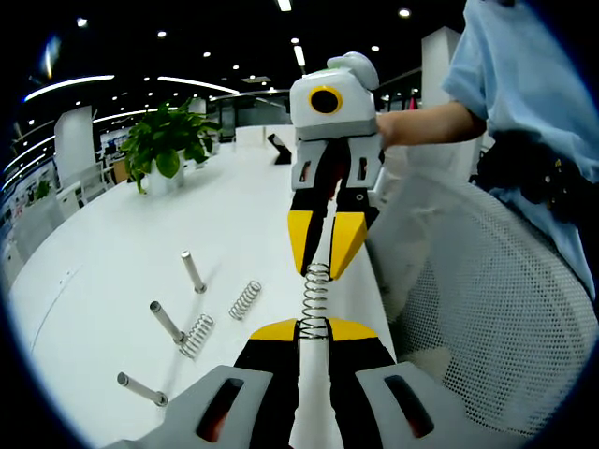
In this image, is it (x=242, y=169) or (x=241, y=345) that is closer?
(x=241, y=345)

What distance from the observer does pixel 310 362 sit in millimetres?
154

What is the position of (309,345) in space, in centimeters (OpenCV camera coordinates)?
(0.1, 11.5, 17.0)

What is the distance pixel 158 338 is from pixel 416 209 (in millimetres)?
373

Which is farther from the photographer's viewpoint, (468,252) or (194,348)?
(468,252)

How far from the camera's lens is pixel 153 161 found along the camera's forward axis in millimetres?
443

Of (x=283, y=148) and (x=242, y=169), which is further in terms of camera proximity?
(x=283, y=148)

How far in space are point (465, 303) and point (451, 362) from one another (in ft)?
0.221

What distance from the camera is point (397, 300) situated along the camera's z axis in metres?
0.234

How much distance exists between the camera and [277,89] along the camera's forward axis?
16.351 feet

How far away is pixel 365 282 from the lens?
246 mm

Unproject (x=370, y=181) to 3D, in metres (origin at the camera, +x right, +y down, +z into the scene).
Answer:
(0.048, -0.036, 0.146)

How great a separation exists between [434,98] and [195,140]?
2.052 meters

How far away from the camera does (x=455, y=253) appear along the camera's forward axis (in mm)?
189

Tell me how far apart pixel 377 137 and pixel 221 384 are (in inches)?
7.84

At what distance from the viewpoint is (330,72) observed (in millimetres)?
131

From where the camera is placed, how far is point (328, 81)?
126 millimetres

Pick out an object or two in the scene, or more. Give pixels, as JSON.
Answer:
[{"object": "light blue shirt", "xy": [524, 84]}]
